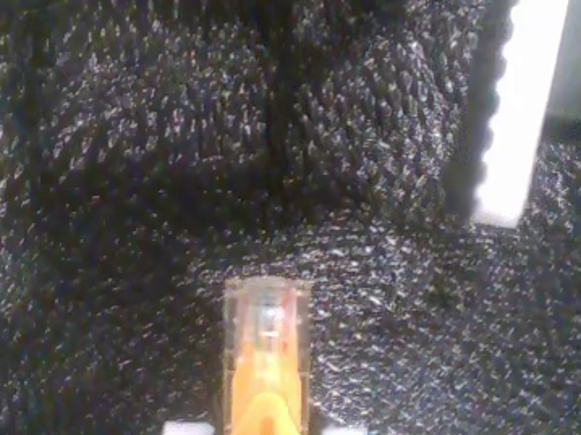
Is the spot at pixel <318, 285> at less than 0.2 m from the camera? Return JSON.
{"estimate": false}

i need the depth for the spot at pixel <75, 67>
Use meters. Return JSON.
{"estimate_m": 0.46}

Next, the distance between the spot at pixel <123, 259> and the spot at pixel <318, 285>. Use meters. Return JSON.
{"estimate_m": 0.09}

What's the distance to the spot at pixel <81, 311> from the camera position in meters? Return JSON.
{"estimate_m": 0.44}

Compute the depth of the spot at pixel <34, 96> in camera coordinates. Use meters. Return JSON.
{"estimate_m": 0.45}

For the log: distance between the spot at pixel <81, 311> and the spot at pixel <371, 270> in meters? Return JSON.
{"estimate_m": 0.13}

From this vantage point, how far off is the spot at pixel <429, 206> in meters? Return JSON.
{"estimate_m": 0.45}

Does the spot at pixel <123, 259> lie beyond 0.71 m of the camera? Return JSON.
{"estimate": false}

